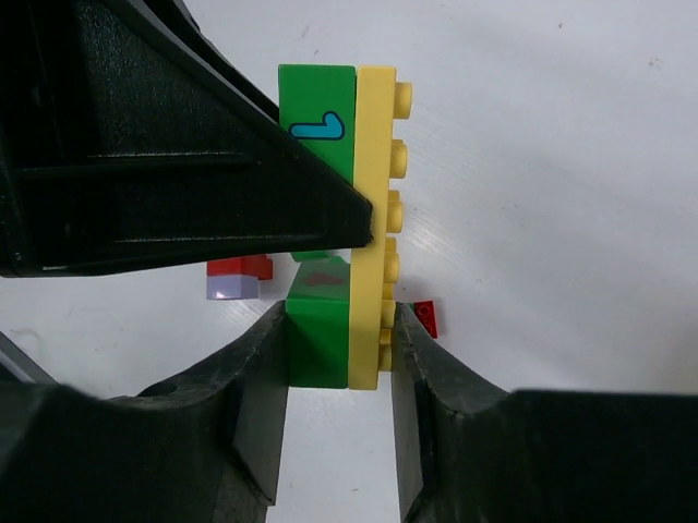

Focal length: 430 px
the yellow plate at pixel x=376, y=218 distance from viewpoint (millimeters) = 117
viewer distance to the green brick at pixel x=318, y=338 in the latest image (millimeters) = 131
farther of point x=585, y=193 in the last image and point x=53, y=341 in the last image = point x=53, y=341 in the last image
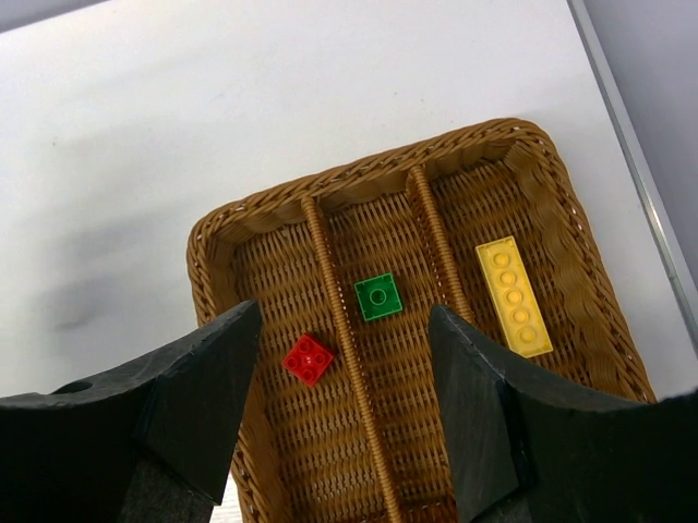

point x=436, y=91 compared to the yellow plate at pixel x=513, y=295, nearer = yellow plate at pixel x=513, y=295
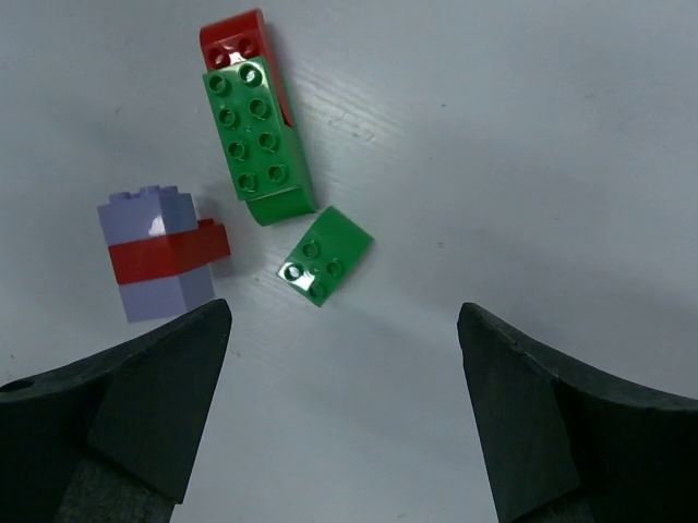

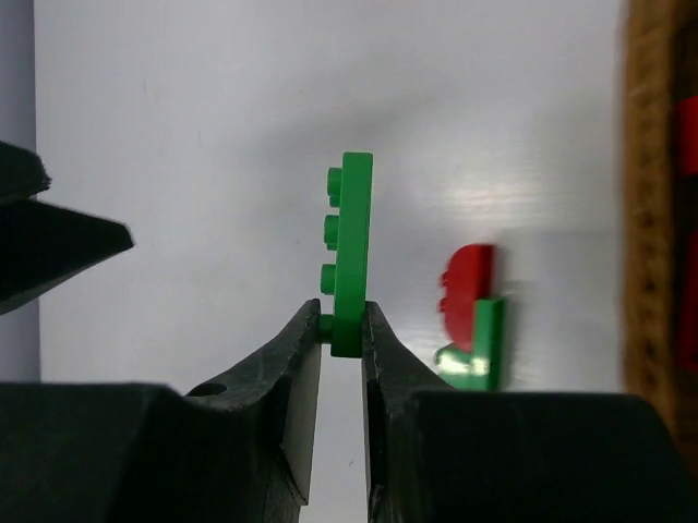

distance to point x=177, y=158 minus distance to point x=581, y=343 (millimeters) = 194
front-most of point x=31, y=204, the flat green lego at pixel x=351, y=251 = flat green lego at pixel x=351, y=251
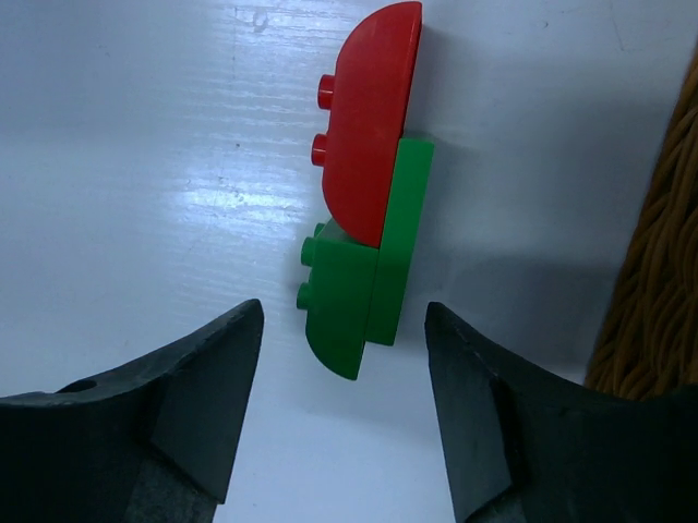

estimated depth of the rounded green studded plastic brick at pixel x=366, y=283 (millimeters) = 123
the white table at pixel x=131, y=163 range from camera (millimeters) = 152
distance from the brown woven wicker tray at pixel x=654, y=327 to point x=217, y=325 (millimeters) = 128
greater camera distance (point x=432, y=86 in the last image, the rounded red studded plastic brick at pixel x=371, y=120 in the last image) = point x=432, y=86 in the last image
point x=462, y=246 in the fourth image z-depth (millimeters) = 273
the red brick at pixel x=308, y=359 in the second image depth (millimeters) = 340
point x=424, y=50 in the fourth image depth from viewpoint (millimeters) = 284
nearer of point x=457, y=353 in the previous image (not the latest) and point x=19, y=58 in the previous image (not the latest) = point x=457, y=353 in the previous image (not the latest)
